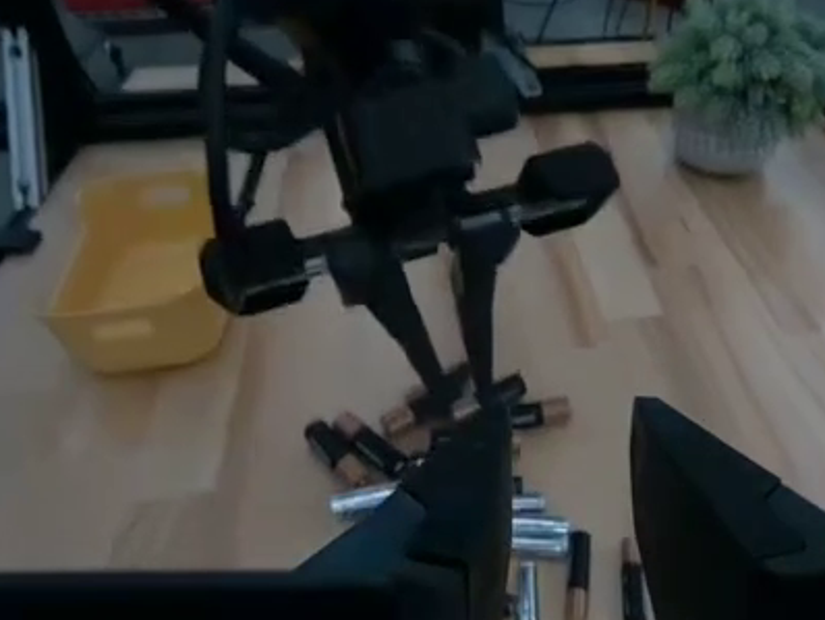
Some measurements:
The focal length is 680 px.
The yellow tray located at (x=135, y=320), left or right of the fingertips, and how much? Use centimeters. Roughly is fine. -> left: 21 centimeters
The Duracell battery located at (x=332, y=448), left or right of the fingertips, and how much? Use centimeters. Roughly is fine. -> left: 10 centimeters
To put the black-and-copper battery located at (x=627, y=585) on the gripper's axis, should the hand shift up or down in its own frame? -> down
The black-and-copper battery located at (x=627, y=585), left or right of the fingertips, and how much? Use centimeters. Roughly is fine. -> right: 5 centimeters
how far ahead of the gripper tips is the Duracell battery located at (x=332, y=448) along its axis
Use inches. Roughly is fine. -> 8 inches
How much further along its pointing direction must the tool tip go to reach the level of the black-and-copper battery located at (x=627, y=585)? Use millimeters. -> 145 millimeters
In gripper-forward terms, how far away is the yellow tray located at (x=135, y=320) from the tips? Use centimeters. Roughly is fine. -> 26 centimeters
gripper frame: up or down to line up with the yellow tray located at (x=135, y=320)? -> down
